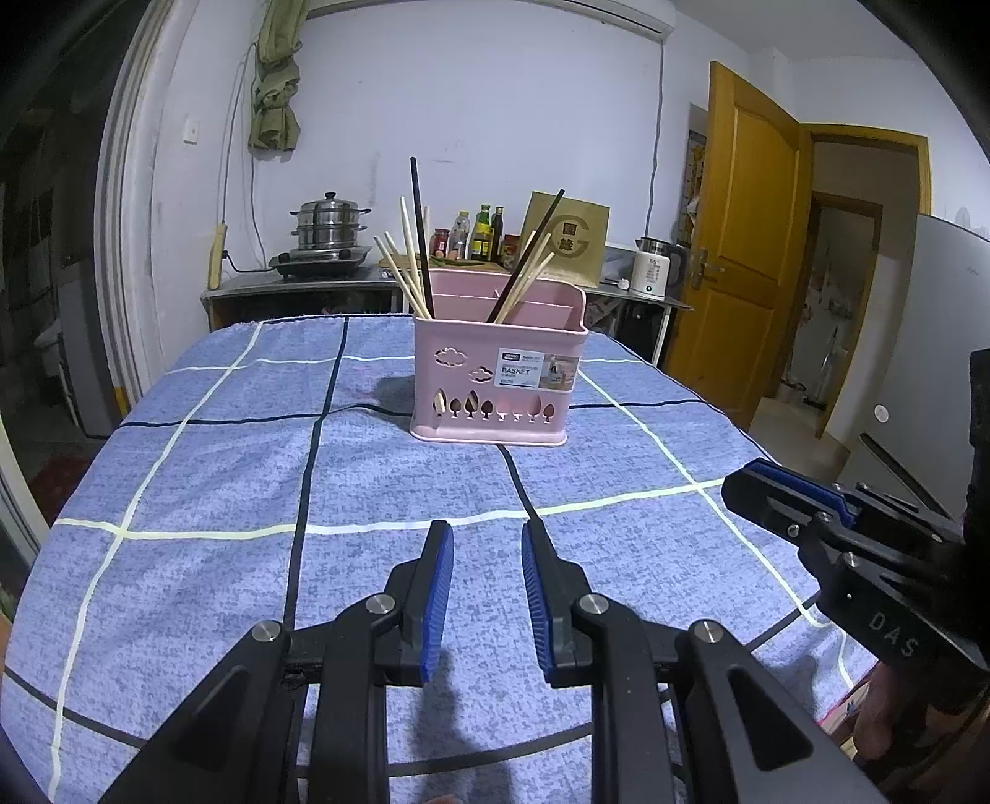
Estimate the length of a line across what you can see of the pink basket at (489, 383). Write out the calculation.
Physical size ~ 13.8 cm
Edge pixels: (414, 354), (579, 361)
Size in pixels = sqrt((579 - 414)**2 + (361 - 354)**2) = 165 px
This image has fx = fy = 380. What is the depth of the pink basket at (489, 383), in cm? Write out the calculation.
Distance = focal length * physical size / size in pixels = 380 * 13.8 / 165 = 31.8 cm
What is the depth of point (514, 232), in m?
1.531
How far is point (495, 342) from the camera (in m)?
0.300
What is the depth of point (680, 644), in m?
0.063
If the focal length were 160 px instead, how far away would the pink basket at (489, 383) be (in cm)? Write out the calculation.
Distance = focal length * physical size / size in pixels = 160 * 13.8 / 165 = 13.4 cm
